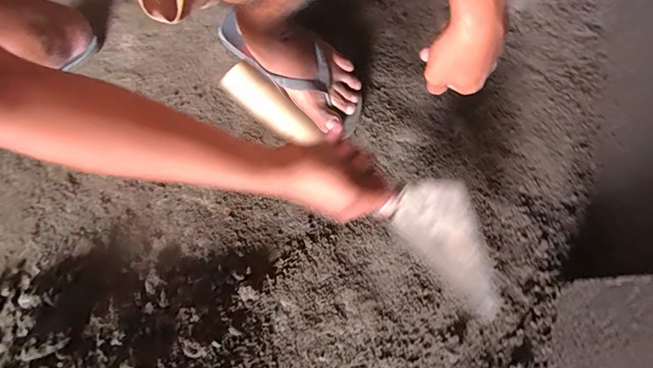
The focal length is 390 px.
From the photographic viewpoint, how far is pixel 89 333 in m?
0.454

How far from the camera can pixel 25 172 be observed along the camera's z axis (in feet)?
1.796

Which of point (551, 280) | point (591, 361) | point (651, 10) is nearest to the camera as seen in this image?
point (591, 361)

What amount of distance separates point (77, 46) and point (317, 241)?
45.8 centimetres

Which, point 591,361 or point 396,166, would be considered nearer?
point 591,361

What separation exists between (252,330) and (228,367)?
4.9 centimetres

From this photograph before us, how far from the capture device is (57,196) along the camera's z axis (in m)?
0.538

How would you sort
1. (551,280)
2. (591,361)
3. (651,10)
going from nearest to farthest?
1. (591,361)
2. (551,280)
3. (651,10)

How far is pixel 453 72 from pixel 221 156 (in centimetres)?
24.6

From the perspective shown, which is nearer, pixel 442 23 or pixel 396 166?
pixel 396 166

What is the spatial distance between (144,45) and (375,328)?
1.788 feet

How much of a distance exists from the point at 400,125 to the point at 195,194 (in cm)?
30.8

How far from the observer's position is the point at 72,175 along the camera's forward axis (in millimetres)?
545

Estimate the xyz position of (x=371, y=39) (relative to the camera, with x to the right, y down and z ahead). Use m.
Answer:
(0.072, -0.229, 0.619)

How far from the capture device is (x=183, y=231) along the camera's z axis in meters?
0.523

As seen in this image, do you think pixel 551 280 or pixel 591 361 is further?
pixel 551 280

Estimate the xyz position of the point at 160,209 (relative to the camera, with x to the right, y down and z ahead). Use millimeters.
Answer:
(-227, 35, 531)

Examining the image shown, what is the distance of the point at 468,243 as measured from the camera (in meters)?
0.425

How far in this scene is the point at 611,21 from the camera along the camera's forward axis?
62.7 cm

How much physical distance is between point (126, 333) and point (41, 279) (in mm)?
150

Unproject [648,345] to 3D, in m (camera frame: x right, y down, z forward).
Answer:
(0.290, 0.146, 0.350)

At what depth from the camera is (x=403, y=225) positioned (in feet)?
1.552

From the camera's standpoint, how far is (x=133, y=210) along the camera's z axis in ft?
1.746
